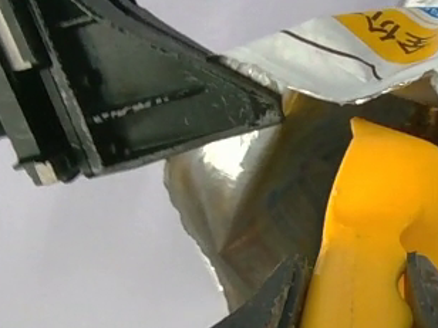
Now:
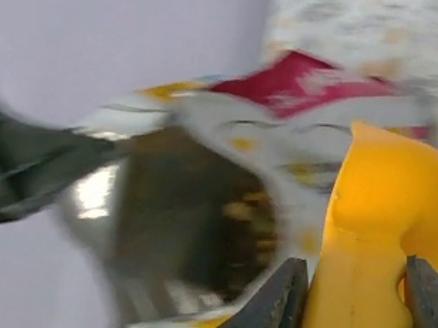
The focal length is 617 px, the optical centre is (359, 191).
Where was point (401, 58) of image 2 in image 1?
out of view
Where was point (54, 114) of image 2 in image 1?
out of view
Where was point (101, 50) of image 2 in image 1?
out of view
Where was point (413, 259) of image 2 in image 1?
on the gripper
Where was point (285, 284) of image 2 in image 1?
on the gripper
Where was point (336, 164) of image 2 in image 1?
out of view
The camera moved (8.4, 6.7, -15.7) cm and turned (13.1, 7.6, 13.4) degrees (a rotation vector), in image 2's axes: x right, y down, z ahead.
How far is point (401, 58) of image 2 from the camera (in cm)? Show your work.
In image 1: out of view, so can't triangulate
Depth ≈ 66.2 cm
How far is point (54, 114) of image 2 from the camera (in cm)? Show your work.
In image 1: out of view, so can't triangulate
Depth ≈ 81.1 cm
